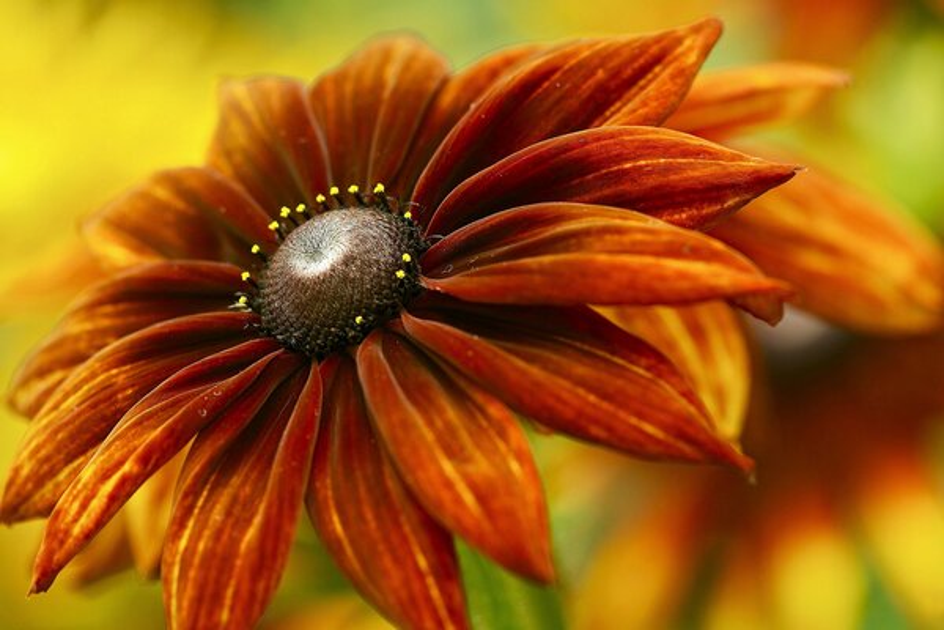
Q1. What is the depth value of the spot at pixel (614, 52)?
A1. 212 millimetres

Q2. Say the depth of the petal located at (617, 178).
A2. 199 millimetres

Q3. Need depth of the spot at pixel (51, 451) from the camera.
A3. 203 millimetres

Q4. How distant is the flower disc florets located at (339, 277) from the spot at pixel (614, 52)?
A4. 35 millimetres

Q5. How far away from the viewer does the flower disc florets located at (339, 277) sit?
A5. 205 millimetres

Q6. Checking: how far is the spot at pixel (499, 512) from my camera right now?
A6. 179 millimetres

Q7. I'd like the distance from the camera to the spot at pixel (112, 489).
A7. 190 millimetres

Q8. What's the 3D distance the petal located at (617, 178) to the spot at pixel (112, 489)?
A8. 53 millimetres

